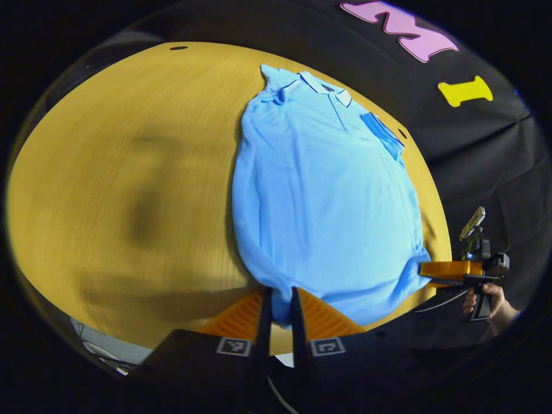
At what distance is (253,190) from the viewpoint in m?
0.176

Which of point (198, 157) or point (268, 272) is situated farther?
point (198, 157)

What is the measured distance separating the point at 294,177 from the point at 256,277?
0.412ft

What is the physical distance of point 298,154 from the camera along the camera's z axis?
0.221m

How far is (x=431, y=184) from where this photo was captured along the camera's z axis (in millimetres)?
517

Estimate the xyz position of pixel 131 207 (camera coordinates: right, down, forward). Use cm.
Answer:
(-12.5, -0.1, 12.3)

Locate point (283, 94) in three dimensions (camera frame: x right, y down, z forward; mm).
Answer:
(12, -216, 257)

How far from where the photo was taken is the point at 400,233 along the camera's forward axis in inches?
10.25

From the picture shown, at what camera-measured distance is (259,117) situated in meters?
0.221

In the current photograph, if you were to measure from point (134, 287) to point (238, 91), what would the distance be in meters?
0.319

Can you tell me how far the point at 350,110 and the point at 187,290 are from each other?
19.64 inches

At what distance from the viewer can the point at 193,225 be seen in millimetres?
144

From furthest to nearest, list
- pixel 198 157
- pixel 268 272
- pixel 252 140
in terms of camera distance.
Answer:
1. pixel 252 140
2. pixel 198 157
3. pixel 268 272

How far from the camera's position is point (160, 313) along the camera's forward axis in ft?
0.334

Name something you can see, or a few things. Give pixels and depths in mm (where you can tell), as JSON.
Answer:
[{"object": "black cloth wall", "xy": [488, 161]}, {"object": "wooden desk", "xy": [143, 144], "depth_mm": 146}, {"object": "light blue polo shirt", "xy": [321, 195], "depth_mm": 210}]

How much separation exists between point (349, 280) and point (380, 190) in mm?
181

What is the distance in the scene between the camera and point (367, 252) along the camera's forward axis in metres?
0.211

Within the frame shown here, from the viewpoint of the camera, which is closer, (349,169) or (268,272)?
(268,272)
